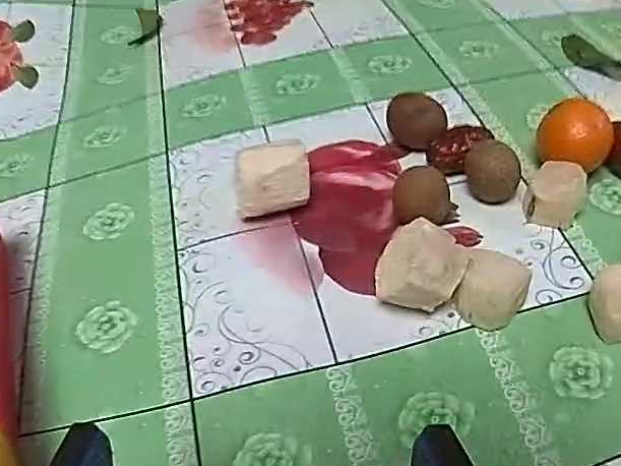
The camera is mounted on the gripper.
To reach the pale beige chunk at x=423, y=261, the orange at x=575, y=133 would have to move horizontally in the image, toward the left.
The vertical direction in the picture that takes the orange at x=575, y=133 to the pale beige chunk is down.
